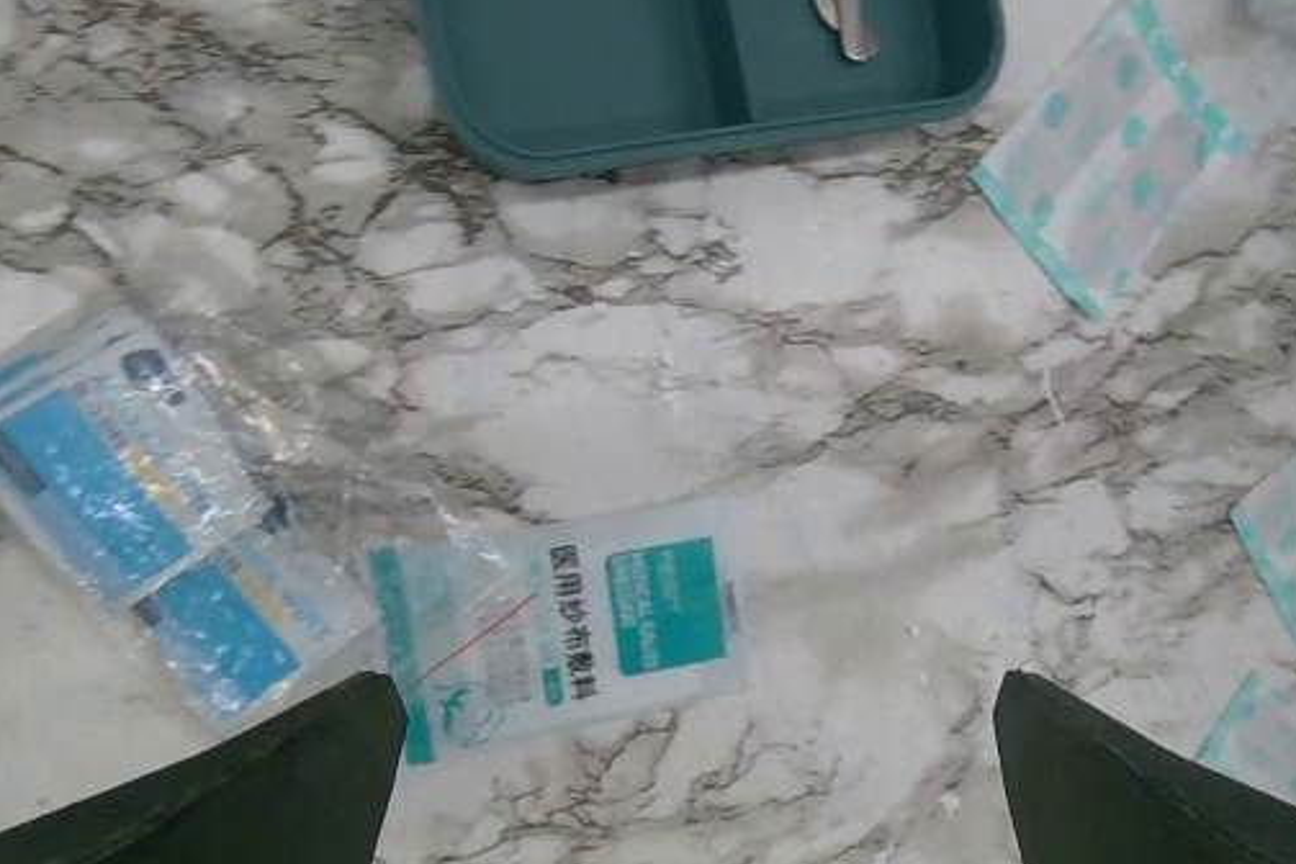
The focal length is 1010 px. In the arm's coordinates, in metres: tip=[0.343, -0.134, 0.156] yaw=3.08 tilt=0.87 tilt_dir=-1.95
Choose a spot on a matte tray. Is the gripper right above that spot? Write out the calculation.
Matte tray: at (585, 55)
Spot straight below the gripper: (546, 609)
Offset right in the image ≈ 0.012 m
Offset up in the image ≈ 0.148 m
Image right, in the arm's axes = (cos(yaw), sin(yaw)) = (cos(3.08), sin(3.08)) = (-0.998, 0.062)
Image up, in the arm's axes = (-sin(yaw), cos(yaw)) = (-0.062, -0.998)
Move = offset right × image right + offset up × image up = 0.012 × (-0.998, 0.062) + 0.148 × (-0.062, -0.998) = (-0.021, -0.147) m
Goal = tip + move = (0.343, -0.134) + (-0.021, -0.147) = (0.322, -0.281) m
Length of the move = √((-0.021)² + (-0.147)²) = 0.148 m
Lined up (within 0.02 m)? 0.148 ≥ 0.02, so no
